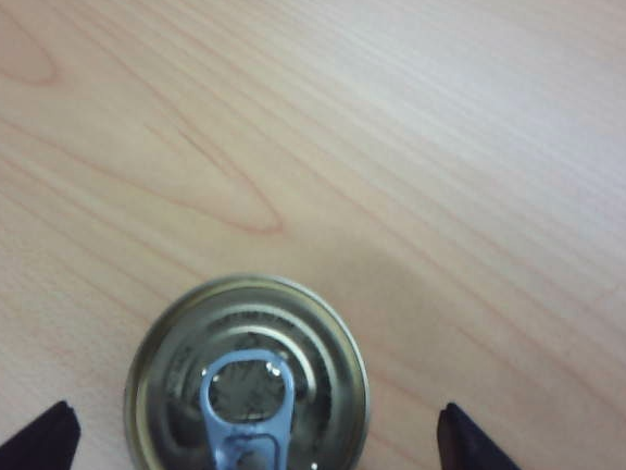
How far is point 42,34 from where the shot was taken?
0.190 meters

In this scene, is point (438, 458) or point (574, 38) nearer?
point (438, 458)

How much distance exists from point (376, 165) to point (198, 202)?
0.198 feet

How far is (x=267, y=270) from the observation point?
156mm

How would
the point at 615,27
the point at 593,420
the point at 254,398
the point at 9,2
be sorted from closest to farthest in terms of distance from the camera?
the point at 254,398, the point at 593,420, the point at 615,27, the point at 9,2

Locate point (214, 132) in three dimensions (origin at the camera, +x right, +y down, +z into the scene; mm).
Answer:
(-34, -36, 170)

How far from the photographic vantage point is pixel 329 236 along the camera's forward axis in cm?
15.6

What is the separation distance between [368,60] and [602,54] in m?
0.074

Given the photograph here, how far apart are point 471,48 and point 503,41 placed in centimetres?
1.1

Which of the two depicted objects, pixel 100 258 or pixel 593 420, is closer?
pixel 593 420

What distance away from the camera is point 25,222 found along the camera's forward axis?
171 mm

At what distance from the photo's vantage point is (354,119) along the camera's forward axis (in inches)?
6.49

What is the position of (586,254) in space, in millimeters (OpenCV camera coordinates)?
(79, 5, 145)

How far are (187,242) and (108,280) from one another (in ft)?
0.095

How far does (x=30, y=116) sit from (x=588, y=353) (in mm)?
200

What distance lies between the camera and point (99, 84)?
18.1 cm

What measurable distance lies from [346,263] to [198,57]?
93 millimetres

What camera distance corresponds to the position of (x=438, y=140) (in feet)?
0.522

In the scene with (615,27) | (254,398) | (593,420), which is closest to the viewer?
(254,398)

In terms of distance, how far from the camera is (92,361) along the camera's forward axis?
6.15 inches

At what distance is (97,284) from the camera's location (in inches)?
6.39

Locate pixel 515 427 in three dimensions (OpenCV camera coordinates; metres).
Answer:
(0.055, 0.052, 0.137)
